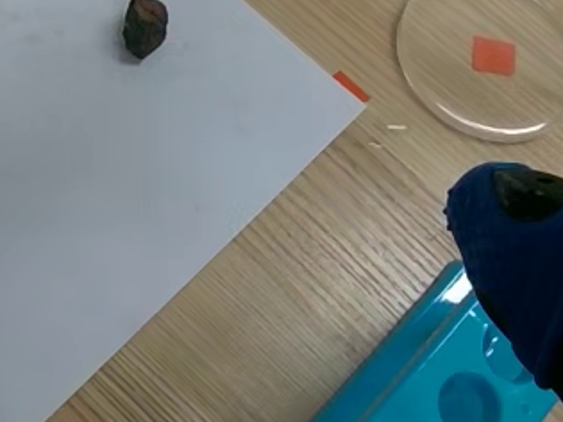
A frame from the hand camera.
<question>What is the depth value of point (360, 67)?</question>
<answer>32.5 cm</answer>
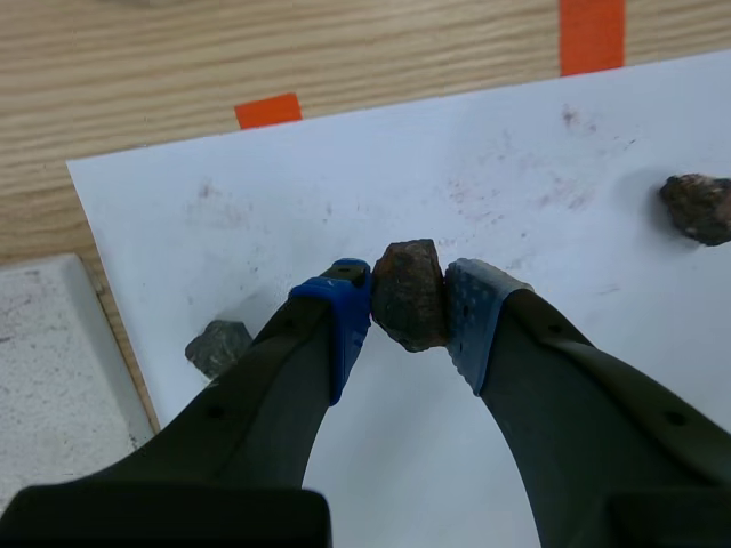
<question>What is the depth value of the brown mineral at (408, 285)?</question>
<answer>13.2 cm</answer>
